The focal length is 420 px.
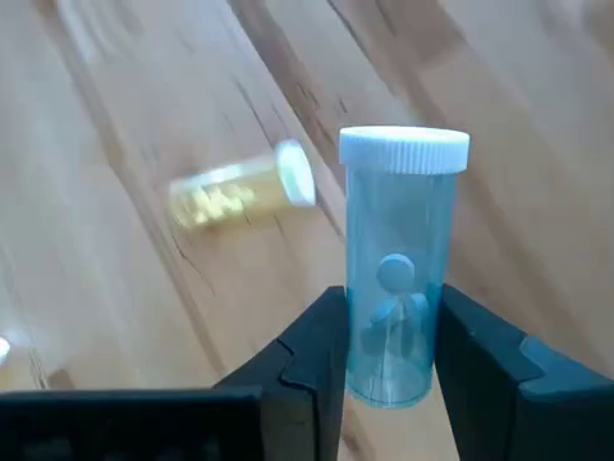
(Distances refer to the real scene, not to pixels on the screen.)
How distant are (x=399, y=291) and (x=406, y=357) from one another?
0.054ft

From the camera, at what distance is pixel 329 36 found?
0.207 m

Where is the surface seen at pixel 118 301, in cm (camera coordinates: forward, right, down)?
(21.7, -9.3, 3.5)

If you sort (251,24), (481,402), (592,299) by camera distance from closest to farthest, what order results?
(481,402) → (592,299) → (251,24)

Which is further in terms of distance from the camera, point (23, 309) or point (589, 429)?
point (23, 309)

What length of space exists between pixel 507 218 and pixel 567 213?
0.024 metres

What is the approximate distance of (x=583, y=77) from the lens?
0.167 metres

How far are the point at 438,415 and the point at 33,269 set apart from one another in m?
0.217

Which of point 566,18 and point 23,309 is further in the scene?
point 23,309

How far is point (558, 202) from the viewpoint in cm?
16.3

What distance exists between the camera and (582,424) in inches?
1.71

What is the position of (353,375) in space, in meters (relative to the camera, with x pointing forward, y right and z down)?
(0.096, 0.011, 0.034)

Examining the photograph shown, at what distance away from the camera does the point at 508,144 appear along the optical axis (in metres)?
0.173

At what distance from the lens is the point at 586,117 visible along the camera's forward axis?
0.165m

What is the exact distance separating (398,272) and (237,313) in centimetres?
12.6

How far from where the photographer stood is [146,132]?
23.0cm

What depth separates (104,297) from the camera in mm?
220
